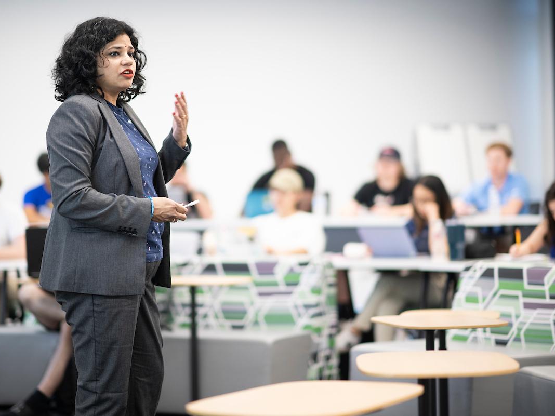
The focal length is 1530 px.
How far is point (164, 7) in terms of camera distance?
52.4 ft

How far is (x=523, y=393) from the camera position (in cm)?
457

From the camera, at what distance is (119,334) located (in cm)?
358

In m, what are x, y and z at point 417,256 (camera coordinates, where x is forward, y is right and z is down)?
(8.17, 0.75, 0.26)

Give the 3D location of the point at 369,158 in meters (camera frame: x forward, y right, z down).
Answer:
(17.52, 1.05, -0.57)

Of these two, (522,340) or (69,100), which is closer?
(69,100)

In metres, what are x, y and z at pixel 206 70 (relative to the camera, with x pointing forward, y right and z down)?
(16.40, -0.77, -1.48)

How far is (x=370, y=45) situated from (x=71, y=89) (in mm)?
14048

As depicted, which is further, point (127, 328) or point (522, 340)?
point (522, 340)

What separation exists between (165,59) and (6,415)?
32.5ft

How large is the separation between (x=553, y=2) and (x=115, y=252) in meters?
13.7

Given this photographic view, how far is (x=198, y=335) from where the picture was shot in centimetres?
665

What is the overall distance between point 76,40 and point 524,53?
15.4 meters

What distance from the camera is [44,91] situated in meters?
15.2

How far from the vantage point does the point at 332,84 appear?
17.4 meters

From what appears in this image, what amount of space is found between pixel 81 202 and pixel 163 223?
542mm

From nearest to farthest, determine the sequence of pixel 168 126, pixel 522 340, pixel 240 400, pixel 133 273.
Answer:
pixel 240 400 < pixel 133 273 < pixel 522 340 < pixel 168 126

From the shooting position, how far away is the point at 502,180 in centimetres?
1204

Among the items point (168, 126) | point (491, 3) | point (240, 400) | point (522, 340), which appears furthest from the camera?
point (491, 3)

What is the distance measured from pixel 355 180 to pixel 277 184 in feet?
29.0

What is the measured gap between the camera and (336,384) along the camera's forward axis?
9.94 feet

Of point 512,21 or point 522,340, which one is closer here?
point 522,340

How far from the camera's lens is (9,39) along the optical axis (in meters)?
15.0
